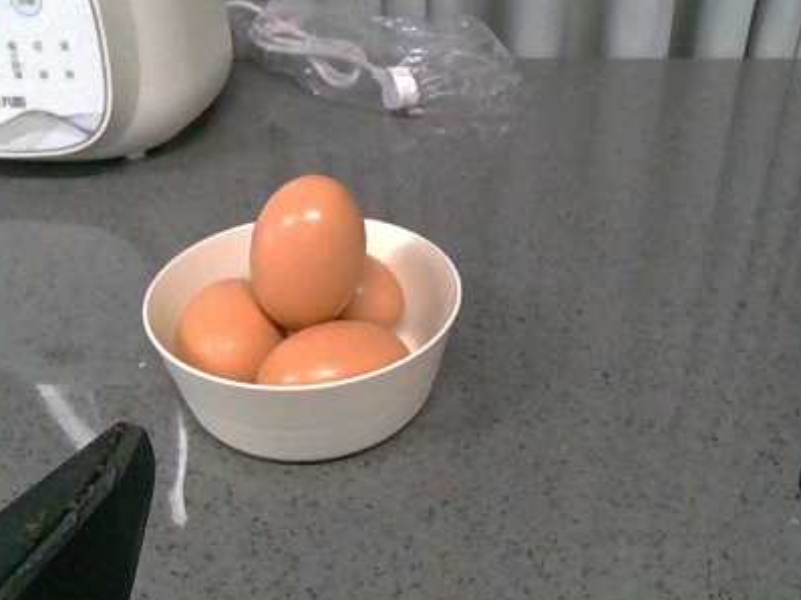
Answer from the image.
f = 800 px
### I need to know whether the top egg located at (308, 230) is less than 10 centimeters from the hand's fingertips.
no

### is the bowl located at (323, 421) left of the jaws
yes

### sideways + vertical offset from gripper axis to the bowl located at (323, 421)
3 centimeters to the left, then 11 centimeters down

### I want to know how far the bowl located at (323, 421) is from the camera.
26 centimeters

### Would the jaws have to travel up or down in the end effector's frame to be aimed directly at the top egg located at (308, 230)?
down

